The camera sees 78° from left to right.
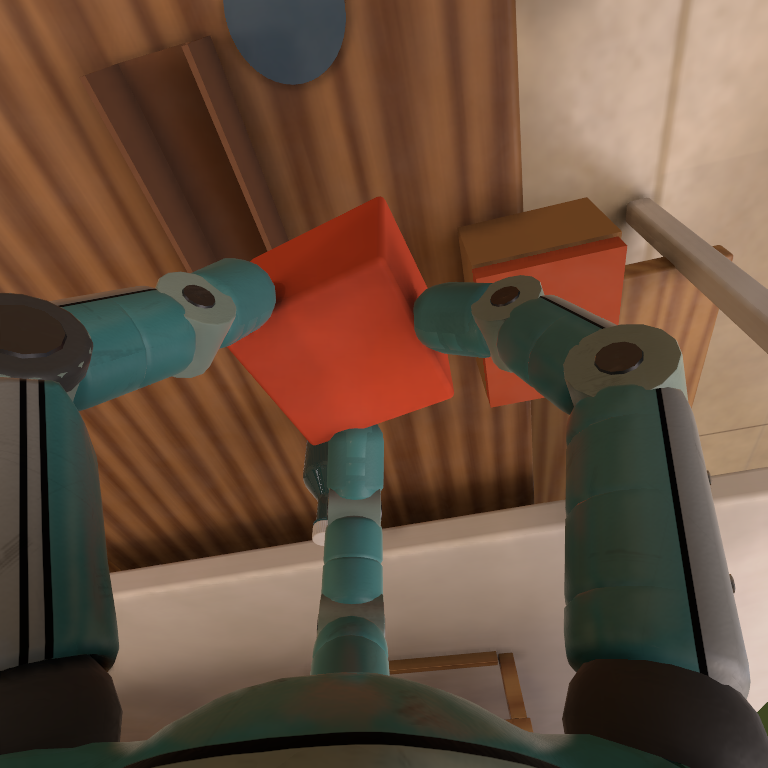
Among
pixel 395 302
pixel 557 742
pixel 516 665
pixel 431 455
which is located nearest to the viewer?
pixel 557 742

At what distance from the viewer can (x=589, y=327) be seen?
0.283ft

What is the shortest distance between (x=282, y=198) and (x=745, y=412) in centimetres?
200.6

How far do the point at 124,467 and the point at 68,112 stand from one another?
0.522m

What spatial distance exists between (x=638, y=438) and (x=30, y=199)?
61.4 centimetres

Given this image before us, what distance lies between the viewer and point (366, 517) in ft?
0.474

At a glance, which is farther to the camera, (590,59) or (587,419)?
(590,59)

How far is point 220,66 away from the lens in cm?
41.5

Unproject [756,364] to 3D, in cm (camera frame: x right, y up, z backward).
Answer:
(130.0, 6.8, -165.2)

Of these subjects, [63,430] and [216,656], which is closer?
[63,430]

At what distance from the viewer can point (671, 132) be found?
1153 mm

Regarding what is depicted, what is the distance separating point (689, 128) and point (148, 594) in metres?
1.526

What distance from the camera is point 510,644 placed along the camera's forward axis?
3.146 ft

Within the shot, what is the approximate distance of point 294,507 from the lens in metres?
0.854

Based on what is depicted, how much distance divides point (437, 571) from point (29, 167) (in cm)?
73.0

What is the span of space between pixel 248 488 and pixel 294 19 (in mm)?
659

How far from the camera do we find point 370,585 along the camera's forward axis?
0.434 ft

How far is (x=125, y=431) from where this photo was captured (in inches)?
28.05

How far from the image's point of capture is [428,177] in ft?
1.601

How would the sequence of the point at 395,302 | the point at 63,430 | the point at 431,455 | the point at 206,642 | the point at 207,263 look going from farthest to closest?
the point at 206,642 > the point at 431,455 > the point at 207,263 > the point at 395,302 > the point at 63,430

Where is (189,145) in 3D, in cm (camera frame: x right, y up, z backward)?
(-18.7, 23.0, -45.6)

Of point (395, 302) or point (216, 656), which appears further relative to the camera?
point (216, 656)

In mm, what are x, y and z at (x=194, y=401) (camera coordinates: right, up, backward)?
(-271, -25, -678)
